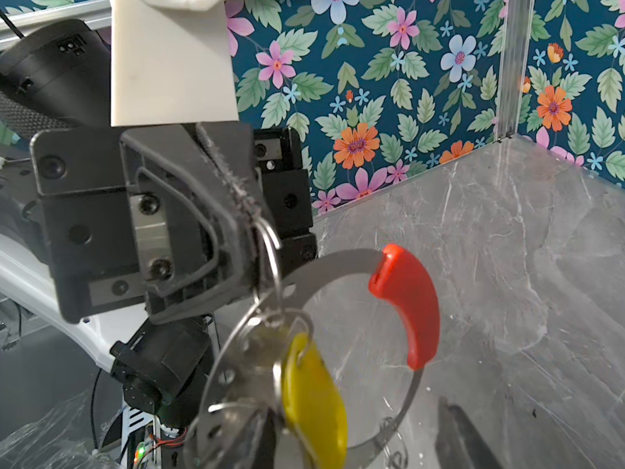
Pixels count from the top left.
What's the distance to pixel (36, 59) from the camera position? No need to be exact.
189 mm

the short yellow key at (313, 407) or pixel (482, 386) nearer to camera
the short yellow key at (313, 407)

Camera distance of pixel (603, 178)? No need to be exact.
640 mm

Pixel (424, 163) is it farther from camera than pixel (141, 60)?
yes

Find the real distance, not the image one, between pixel (36, 59) and the short yellow key at (313, 407). No need to be exact.
198 mm

i need the depth for pixel (456, 416)
No need to be exact.
88 mm

Tell me the distance from the viewpoint to pixel (449, 289). No need to be exact.
542 mm

